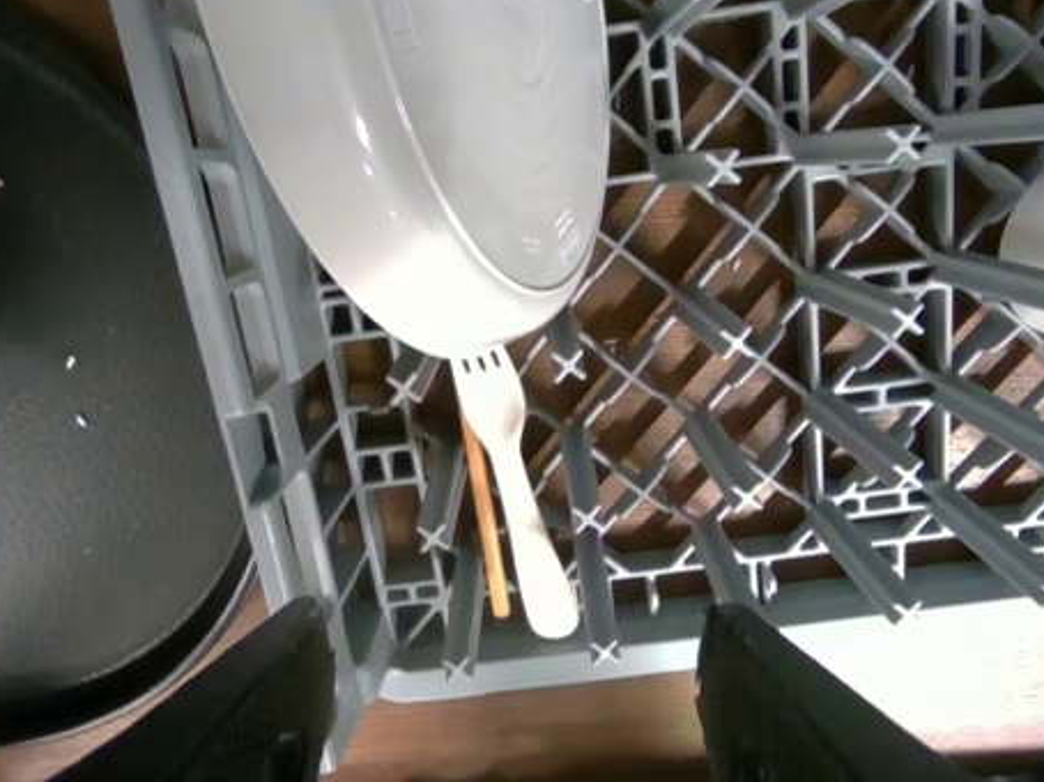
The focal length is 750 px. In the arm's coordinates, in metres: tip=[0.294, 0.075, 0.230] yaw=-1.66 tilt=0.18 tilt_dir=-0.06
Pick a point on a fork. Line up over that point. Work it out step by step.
Fork: pixel (488, 387)
Spot straight below the gripper: (521, 319)
Error right in the image ~ -0.013 m
Error up in the image ~ -0.022 m
Image right, in the arm's axes = (cos(yaw), sin(yaw)) = (cos(-1.66), sin(-1.66)) = (-0.089, -0.996)
Image up, in the arm's axes = (-sin(yaw), cos(yaw)) = (0.996, -0.089)
Move = error right * image right + error up * image up = -0.013 * (-0.089, -0.996) + (-0.022) * (0.996, -0.089) = (-0.021, 0.015) m
Goal = tip + move = (0.294, 0.075) + (-0.021, 0.015) = (0.273, 0.090) m
Distance to move = sqrt((-0.021)**2 + 0.015**2) = 0.026 m
Lined up before moving (within 0.02 m)? 0.026 >= 0.02, so no
